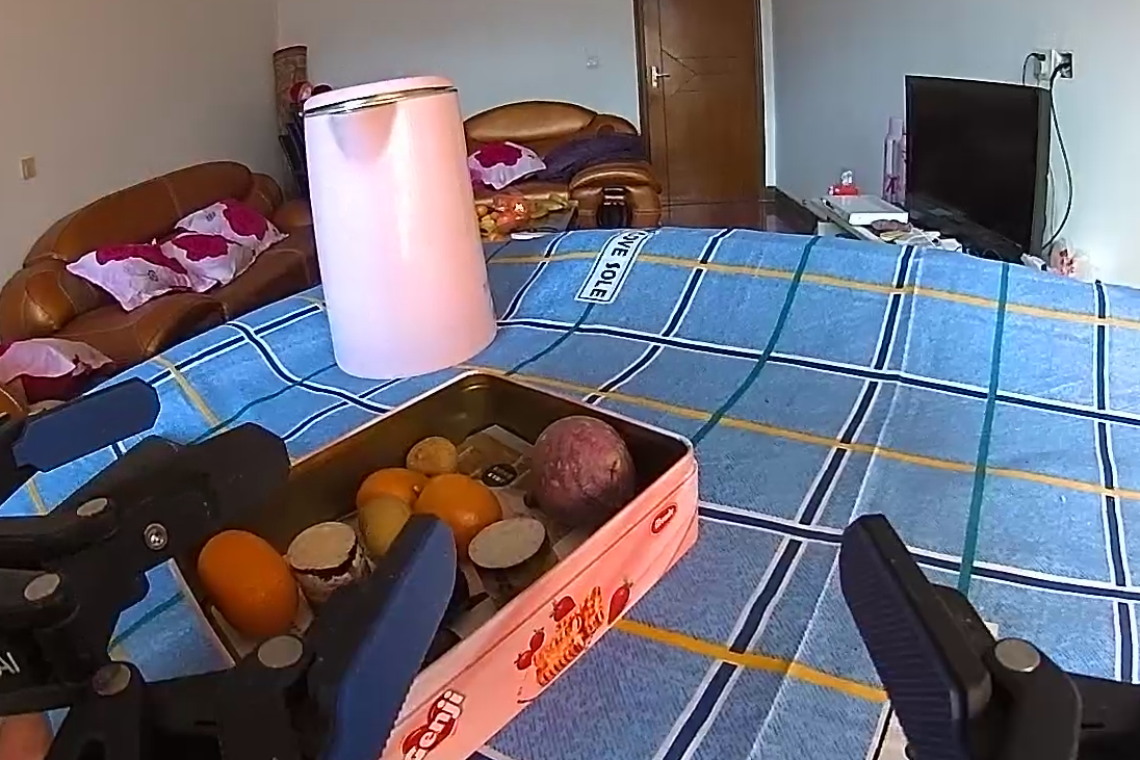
> I'm curious how wide the purple round fruit @ (x=581, y=461) is. I need it in millimeters.
Around 44 mm
> Given the pink tin @ (x=466, y=695) and the tall pink kettle @ (x=403, y=263), return the one farther from the camera.
The tall pink kettle
> Guess how far the purple round fruit @ (x=581, y=461) is from the lens. I need it in millimeters.
Around 268 mm
> The pink tin @ (x=466, y=695) and the tall pink kettle @ (x=403, y=263): distance, in millimeters?
Around 331 mm
